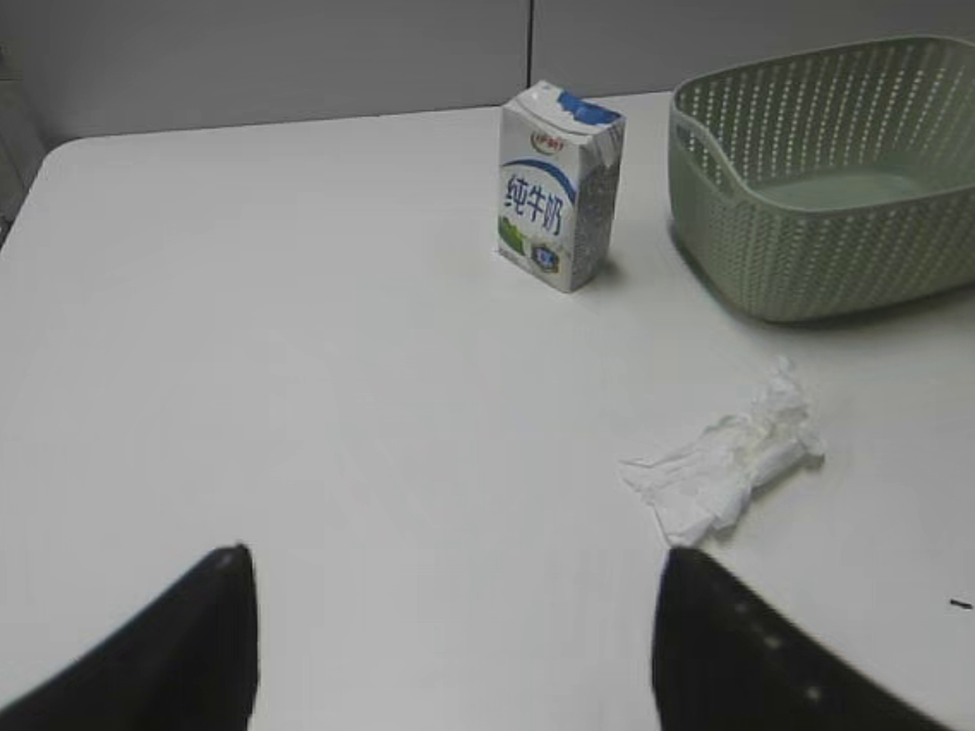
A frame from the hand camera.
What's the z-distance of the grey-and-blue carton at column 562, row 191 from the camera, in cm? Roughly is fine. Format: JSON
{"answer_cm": 47}
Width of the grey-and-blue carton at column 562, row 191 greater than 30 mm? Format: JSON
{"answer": true}
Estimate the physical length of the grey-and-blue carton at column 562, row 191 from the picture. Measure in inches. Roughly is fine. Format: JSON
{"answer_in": 4}
